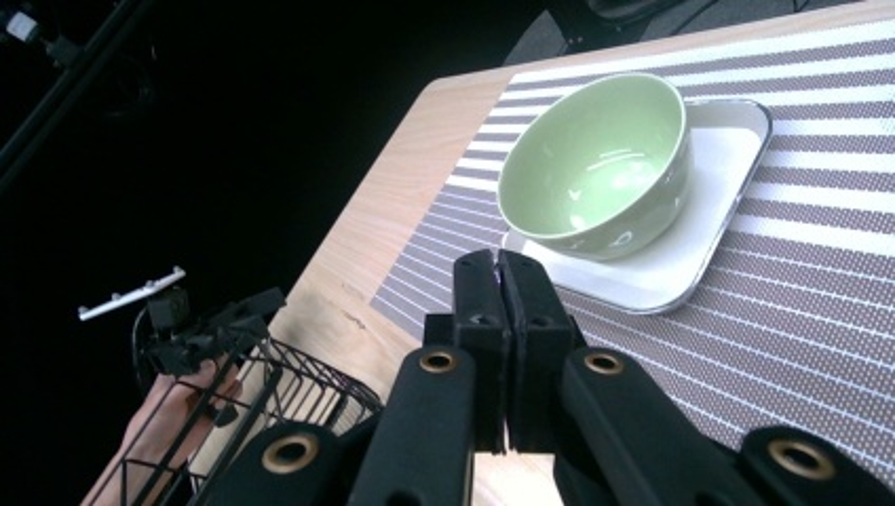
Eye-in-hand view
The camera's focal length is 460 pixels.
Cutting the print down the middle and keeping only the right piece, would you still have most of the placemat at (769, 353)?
yes
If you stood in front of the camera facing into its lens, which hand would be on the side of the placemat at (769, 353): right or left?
left
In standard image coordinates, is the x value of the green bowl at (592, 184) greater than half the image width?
yes
